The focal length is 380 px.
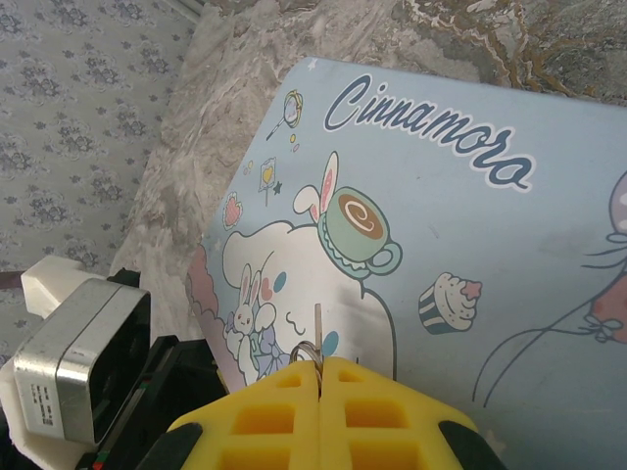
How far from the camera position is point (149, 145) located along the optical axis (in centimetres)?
65.8

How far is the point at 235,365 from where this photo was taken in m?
0.152

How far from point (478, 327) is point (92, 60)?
698 millimetres

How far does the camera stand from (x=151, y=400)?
0.531 feet

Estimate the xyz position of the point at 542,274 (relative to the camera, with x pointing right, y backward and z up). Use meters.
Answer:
(0.048, -0.081, -0.008)

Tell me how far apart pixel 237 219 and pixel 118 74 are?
57.3cm

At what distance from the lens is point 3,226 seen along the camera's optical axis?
545 millimetres

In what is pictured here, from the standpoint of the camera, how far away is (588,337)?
0.239ft

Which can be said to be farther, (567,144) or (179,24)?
(179,24)

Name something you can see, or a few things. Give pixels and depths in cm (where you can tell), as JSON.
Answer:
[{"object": "tin", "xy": [441, 245], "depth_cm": 10.0}, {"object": "key", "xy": [316, 331]}]

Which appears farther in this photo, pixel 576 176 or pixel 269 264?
pixel 269 264

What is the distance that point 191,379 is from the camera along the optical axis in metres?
0.183

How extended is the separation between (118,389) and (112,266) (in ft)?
1.626

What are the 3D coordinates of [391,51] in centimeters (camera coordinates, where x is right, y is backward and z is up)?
(5.0, -24.7, 11.9)

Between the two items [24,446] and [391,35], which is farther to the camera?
[391,35]

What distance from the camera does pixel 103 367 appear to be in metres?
0.124

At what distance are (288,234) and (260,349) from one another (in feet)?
0.146

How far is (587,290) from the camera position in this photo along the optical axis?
0.075m
